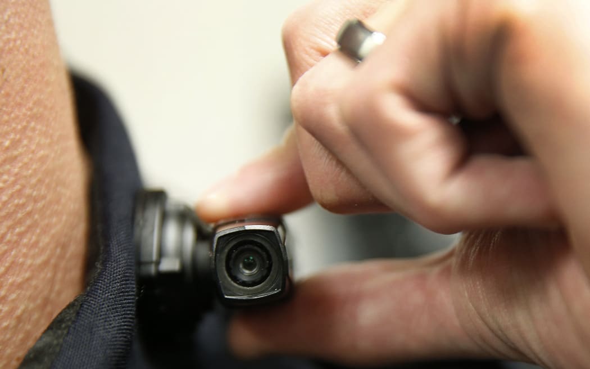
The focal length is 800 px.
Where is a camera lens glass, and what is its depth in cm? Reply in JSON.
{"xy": [248, 264], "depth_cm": 20.5}
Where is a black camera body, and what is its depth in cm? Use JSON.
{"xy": [203, 262], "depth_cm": 22.4}
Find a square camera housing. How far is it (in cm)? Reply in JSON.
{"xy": [251, 261], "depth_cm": 20.5}
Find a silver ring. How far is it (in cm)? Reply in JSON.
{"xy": [358, 39], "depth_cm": 18.1}
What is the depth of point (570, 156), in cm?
15.4
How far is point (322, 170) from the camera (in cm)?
19.7
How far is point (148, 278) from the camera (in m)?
0.217
